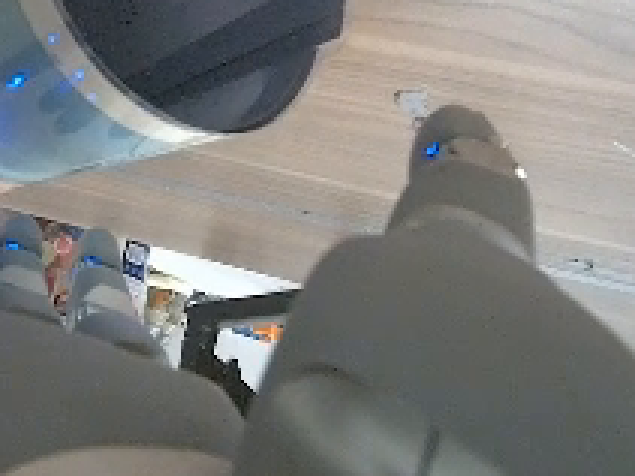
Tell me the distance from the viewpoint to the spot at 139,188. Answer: Its depth is about 551 millimeters.
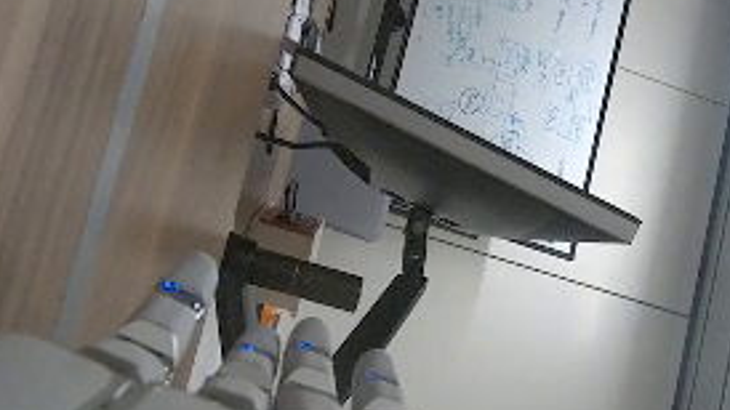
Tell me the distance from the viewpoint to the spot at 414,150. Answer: Its depth is about 589 millimeters.
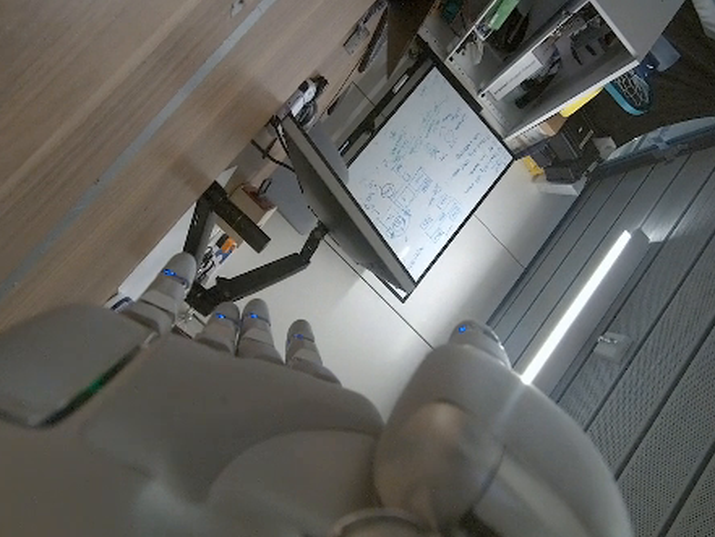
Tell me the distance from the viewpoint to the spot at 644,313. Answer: Its depth is about 1710 millimeters.
